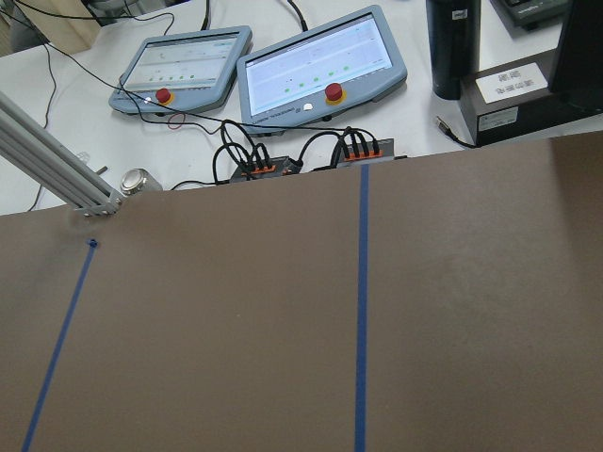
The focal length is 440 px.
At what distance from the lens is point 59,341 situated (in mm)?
516

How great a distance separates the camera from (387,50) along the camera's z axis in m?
0.716

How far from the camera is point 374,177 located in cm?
53.0

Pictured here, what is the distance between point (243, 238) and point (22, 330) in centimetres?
29.7

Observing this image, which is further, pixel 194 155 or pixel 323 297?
pixel 194 155

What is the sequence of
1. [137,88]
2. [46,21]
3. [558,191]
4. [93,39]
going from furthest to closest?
[93,39] > [46,21] > [137,88] > [558,191]

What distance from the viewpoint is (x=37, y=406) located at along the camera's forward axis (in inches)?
18.97

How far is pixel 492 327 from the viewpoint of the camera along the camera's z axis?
0.416 meters

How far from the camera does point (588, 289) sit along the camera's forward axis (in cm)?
41.3

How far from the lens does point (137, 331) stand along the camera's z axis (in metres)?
0.499

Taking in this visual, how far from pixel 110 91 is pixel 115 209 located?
1.394 ft

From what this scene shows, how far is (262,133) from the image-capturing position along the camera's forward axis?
2.364ft

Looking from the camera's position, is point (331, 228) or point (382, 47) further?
point (382, 47)

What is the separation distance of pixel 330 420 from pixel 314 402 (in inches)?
0.87

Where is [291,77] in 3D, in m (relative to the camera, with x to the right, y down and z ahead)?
(-0.019, -0.257, 0.762)

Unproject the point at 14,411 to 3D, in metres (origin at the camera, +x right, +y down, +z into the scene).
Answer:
(-0.322, 0.209, 0.484)

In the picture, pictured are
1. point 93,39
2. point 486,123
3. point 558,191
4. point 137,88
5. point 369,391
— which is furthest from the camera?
point 93,39

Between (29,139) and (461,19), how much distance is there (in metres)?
0.550

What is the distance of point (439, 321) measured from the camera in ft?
1.409

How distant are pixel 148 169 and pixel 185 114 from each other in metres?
0.129

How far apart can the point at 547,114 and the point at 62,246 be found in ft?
2.186

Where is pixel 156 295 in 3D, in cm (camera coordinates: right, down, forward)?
(-17.3, 8.4, 51.7)

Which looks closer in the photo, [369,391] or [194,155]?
[369,391]
